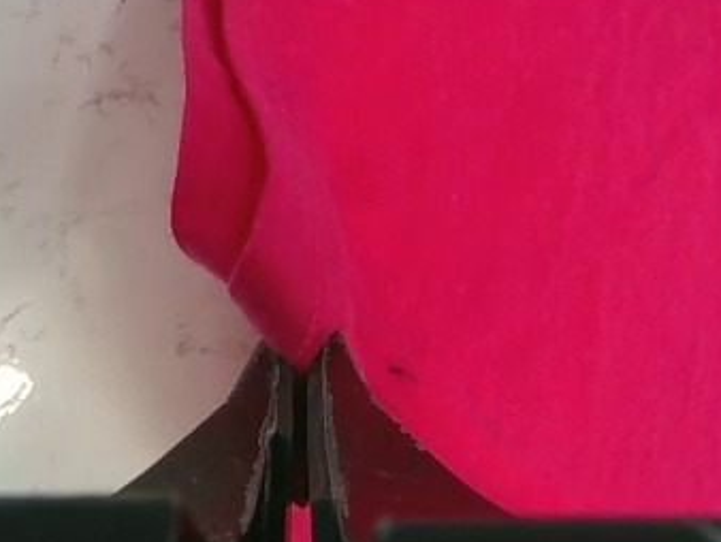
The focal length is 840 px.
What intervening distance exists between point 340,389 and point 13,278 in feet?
0.365

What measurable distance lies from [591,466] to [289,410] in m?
0.241

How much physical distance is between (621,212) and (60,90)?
20.6 cm

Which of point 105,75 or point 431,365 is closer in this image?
point 105,75

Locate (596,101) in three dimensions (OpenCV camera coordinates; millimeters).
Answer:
(82, -59, 293)

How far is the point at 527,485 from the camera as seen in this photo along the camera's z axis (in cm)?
30.3

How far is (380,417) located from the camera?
0.338ft

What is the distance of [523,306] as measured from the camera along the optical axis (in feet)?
0.945

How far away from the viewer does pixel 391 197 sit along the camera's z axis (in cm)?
24.9

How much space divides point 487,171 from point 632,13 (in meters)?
0.086

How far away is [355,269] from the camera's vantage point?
24.5cm

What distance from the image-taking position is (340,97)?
9.18 inches

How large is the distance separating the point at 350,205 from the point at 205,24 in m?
0.068

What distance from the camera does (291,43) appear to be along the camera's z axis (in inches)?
8.71

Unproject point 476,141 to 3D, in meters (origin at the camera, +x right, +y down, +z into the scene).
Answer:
(0.036, -0.041, 0.265)

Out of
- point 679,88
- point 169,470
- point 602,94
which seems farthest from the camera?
point 679,88

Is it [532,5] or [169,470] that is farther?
[532,5]

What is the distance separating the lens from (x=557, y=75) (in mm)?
280

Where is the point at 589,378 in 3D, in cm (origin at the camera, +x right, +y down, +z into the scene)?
(8.4, 4.0, 31.4)

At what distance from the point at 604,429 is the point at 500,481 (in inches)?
2.15

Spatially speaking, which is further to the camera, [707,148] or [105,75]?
[707,148]

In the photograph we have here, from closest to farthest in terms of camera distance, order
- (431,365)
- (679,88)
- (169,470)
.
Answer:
(169,470), (431,365), (679,88)

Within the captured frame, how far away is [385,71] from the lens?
0.240 metres
